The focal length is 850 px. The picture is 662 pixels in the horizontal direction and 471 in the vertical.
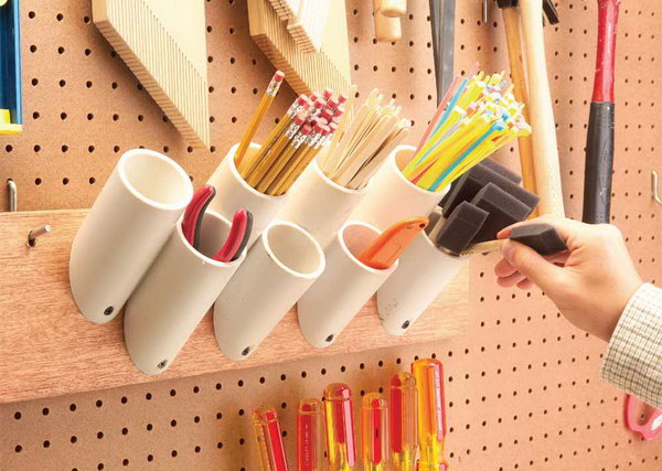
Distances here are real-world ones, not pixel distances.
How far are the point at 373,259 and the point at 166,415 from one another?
10.9 inches

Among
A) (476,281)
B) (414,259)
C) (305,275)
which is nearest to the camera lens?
(305,275)

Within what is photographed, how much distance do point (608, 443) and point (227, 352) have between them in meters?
0.77

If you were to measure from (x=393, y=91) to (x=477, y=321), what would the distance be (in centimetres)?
33

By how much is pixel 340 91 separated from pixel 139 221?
0.33 m

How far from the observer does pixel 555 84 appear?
120 cm

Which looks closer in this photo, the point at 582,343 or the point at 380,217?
the point at 380,217

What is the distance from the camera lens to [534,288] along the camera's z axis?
121 centimetres

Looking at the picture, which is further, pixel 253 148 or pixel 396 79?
pixel 396 79

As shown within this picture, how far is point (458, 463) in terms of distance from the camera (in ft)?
3.72

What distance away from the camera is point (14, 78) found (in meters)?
0.68

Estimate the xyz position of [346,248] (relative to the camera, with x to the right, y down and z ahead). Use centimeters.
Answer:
(2, 1, 82)

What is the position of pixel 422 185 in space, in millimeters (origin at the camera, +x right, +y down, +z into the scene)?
(90, -49, 844)

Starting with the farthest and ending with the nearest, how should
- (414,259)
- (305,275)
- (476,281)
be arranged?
(476,281) → (414,259) → (305,275)

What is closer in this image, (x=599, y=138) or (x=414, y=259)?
(x=414, y=259)

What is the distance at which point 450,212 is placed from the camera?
0.88 m

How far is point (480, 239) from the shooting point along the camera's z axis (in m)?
0.87

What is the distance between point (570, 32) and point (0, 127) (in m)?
0.84

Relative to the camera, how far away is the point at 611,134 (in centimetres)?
114

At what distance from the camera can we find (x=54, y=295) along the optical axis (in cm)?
72

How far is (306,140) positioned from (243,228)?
9 cm

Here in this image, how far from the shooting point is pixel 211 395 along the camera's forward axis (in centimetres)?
92

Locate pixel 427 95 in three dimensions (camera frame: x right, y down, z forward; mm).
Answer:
(121, -176, 1069)
